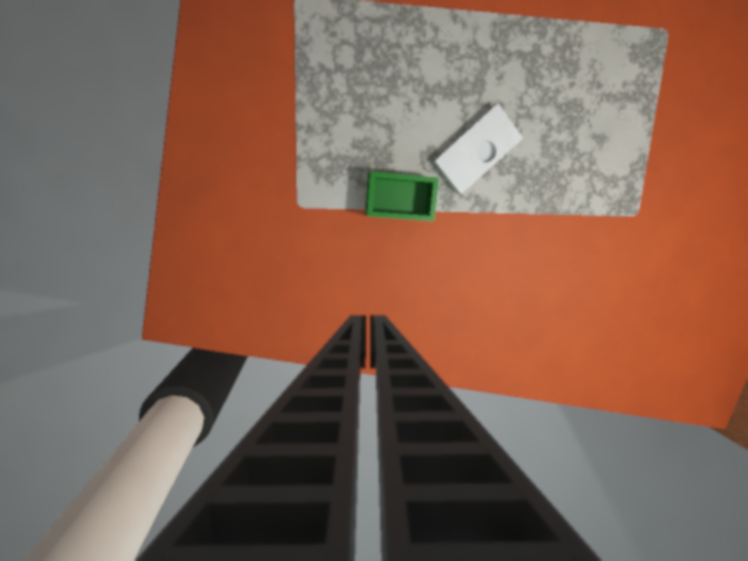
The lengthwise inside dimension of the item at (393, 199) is 6.9 cm.
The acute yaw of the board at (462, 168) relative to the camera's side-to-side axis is 42 deg.
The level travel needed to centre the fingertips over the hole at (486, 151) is 20.6 cm.
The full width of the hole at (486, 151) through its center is 2.6 cm.
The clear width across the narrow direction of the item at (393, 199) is 3.9 cm.
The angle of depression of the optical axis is 76 deg.
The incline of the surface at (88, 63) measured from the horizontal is 0 deg.
